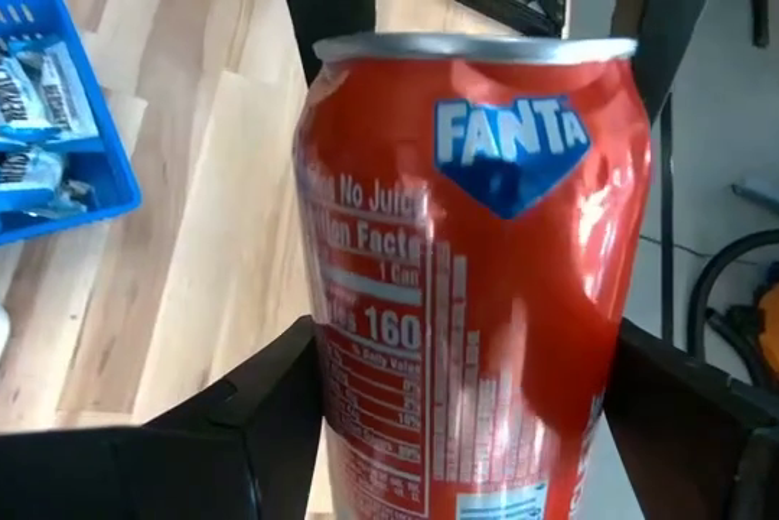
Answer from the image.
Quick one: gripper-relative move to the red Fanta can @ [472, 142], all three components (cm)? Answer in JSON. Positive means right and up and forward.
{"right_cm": -0.5, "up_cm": 4.8, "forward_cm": -3.3}

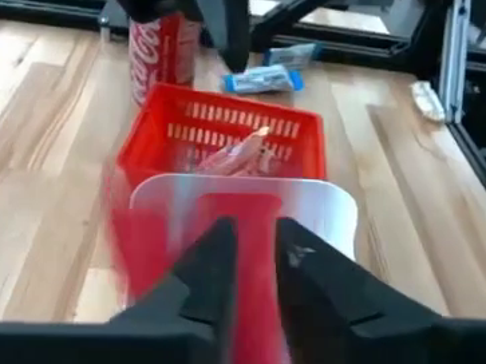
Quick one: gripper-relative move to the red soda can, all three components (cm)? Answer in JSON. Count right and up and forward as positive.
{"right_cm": -5.9, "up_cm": 2.9, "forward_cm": 30.0}

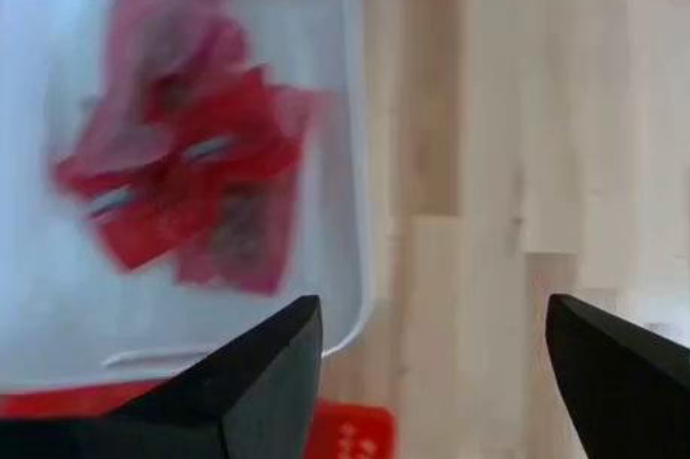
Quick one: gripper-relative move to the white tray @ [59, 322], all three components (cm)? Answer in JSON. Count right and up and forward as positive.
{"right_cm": -16.7, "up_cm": -6.3, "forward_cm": 10.0}

